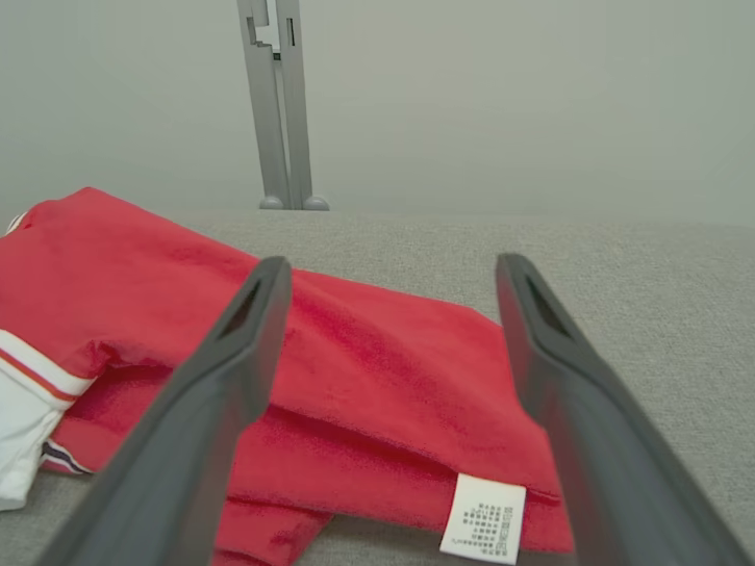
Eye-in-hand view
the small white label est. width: 2.5 centimeters.
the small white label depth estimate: 18.0 centimeters.
